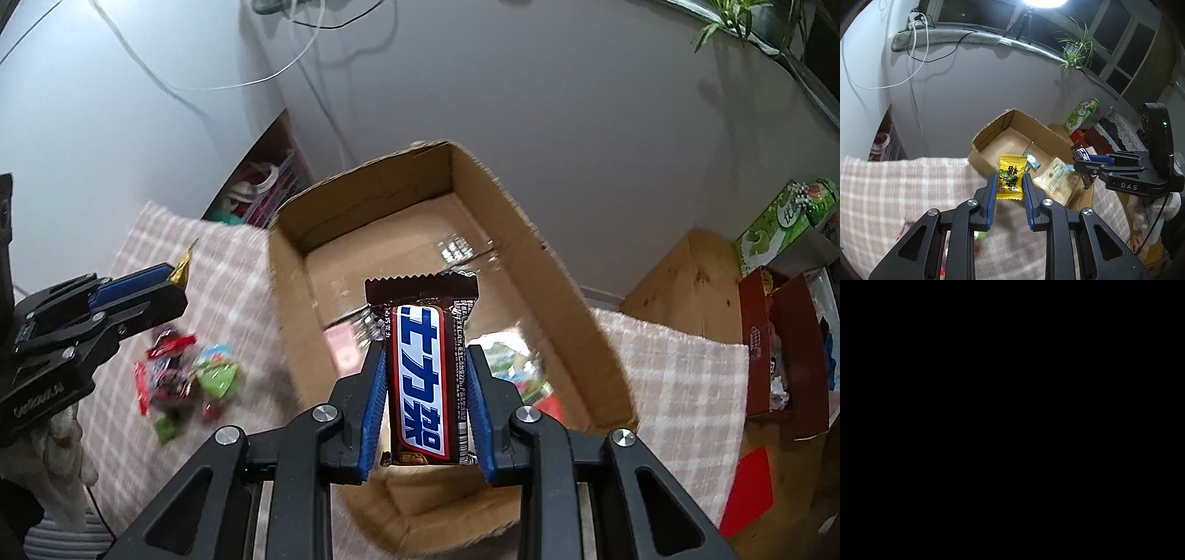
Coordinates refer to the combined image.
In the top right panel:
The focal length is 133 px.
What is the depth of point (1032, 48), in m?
0.447
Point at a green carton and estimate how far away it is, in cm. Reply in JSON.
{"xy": [1080, 115], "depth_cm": 80.7}
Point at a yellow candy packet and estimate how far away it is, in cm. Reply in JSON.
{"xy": [1011, 176], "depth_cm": 11.7}
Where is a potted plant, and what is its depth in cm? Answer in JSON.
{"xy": [1077, 52], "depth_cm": 44.1}
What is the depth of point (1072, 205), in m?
0.255
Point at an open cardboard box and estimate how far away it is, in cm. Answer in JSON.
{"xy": [991, 133], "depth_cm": 28.9}
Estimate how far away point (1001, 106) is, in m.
0.663
